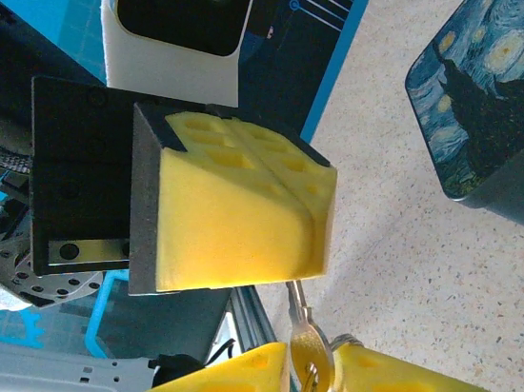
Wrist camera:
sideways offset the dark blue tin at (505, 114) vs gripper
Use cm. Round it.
9 cm to the right

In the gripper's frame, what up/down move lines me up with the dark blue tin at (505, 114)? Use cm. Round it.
4 cm up

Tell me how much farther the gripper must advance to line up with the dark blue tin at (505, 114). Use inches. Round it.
4 in

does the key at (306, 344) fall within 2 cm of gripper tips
yep

